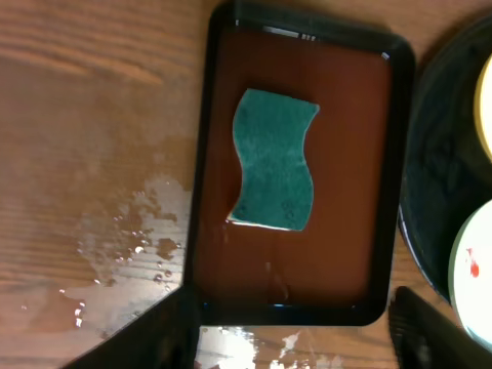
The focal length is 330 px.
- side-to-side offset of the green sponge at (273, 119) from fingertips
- Probably 1.9 centimetres to the left.
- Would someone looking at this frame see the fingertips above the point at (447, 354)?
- Yes.
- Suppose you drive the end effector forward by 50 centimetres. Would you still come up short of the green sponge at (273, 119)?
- No.
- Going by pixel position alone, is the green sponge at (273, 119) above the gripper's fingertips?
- Yes.
